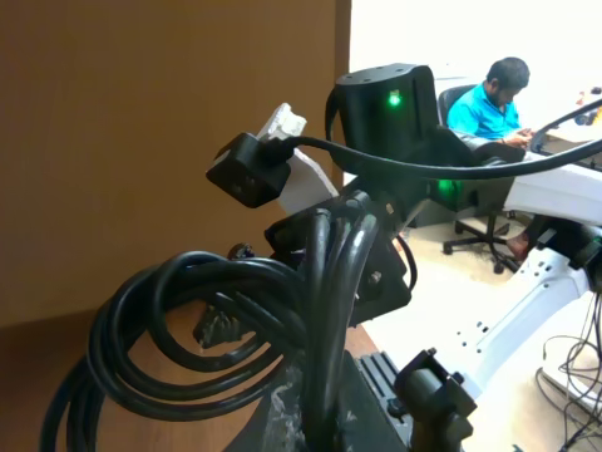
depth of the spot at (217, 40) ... 29.5 in
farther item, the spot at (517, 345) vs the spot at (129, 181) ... the spot at (129, 181)
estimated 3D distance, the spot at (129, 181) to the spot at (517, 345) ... 28.6 in
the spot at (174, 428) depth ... 24.5 in
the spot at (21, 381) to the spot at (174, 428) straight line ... 12.6 in
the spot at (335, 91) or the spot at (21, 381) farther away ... the spot at (21, 381)
